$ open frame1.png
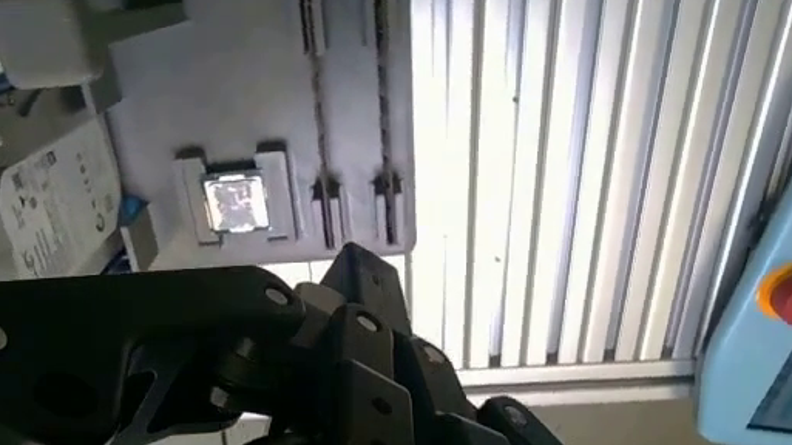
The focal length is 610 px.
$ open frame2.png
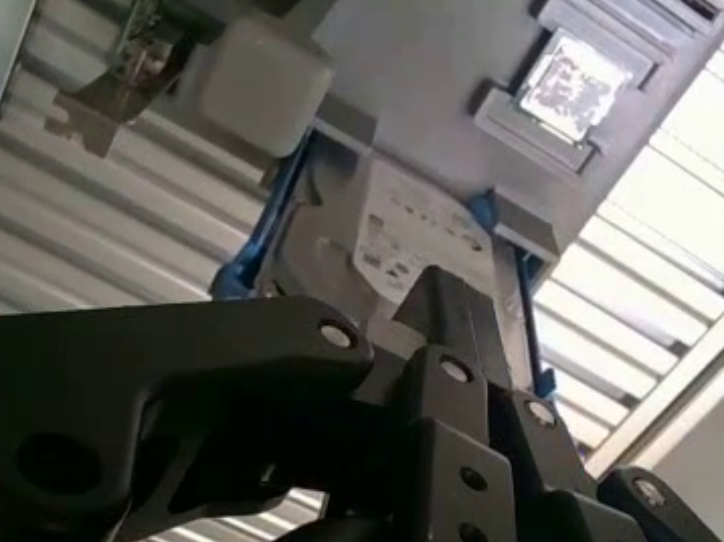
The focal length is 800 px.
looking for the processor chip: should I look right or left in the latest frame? right
